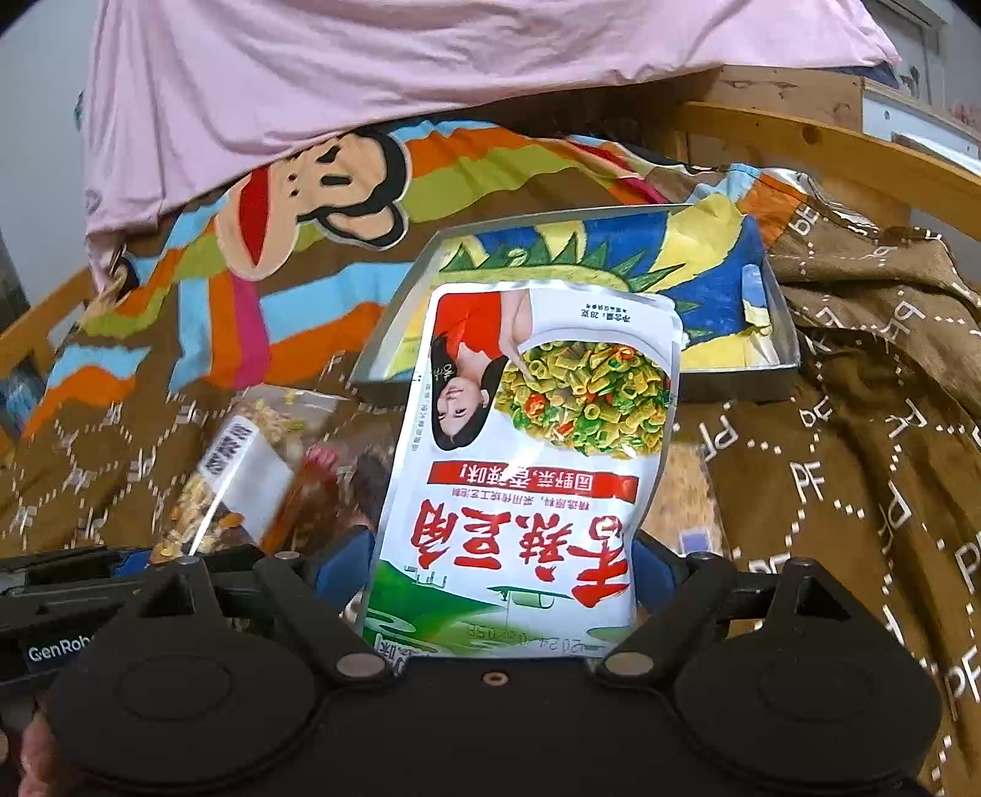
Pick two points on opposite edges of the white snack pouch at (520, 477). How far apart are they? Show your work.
True span ≈ 7.4 cm
Edge pixels: (396, 454), (650, 501)
Span in the image = √((650 − 396)² + (501 − 454)²) = 258 px
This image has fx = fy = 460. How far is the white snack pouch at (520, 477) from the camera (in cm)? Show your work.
Depth = focal length × true span / span in the image = 460 × 7.4 / 258 = 13.2 cm
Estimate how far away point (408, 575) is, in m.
0.119
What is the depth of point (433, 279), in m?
0.502
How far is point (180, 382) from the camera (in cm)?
39.8
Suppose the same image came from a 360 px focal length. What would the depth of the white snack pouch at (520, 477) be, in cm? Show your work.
Depth = focal length × true span / span in the image = 360 × 7.4 / 258 = 10.3 cm
